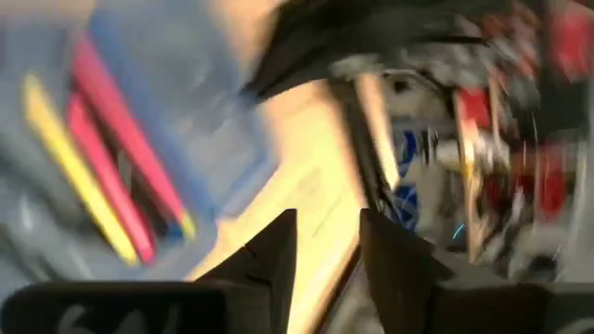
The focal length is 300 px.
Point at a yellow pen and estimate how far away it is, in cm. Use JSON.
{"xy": [44, 121], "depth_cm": 18.2}
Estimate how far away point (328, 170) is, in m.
0.45
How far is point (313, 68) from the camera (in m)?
0.25
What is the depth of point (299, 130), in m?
0.39
